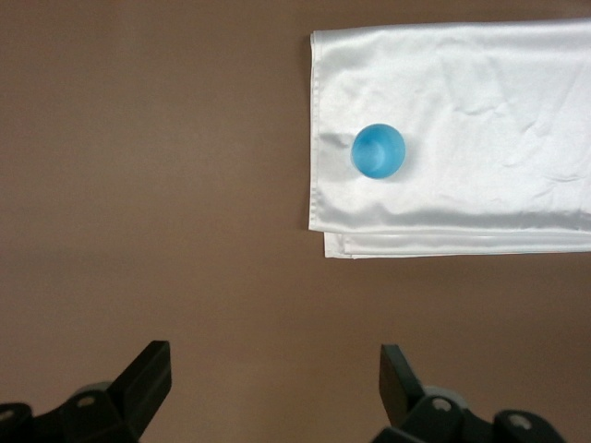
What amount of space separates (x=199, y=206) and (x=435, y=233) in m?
0.389

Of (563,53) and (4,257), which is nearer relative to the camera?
(563,53)

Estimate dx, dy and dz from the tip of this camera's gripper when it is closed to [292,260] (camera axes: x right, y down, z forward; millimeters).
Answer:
(0, -3, 438)

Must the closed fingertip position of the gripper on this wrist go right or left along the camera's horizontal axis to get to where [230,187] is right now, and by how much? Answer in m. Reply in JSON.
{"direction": "left", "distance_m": 0.102}

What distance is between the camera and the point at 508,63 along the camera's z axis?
545mm

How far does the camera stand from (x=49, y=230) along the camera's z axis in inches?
23.99

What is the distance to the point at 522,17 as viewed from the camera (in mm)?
541

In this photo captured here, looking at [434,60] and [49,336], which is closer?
[434,60]

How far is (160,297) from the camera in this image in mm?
618

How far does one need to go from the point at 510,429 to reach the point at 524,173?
58.0 cm

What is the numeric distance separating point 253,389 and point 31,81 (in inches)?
25.12

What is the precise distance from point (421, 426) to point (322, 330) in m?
0.536

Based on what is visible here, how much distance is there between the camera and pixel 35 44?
57.1cm

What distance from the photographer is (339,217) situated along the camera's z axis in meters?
0.579

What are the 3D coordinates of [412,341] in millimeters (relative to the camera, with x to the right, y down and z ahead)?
(196, 199, 613)

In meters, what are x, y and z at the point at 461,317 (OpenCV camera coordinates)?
(0.276, 0.155, 0.604)

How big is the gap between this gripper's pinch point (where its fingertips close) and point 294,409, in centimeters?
54.2

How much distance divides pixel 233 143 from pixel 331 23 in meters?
0.241

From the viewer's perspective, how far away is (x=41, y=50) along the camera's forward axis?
57.2cm

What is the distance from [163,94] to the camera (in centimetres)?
57.5

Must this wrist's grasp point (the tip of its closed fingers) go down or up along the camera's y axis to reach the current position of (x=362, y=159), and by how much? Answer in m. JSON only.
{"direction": "up", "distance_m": 0.156}

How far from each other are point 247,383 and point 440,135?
1.748 ft

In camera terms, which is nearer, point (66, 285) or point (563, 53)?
point (563, 53)

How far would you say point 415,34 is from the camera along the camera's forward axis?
1.769 feet

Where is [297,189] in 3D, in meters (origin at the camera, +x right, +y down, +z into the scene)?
(-0.001, -0.059, 0.586)
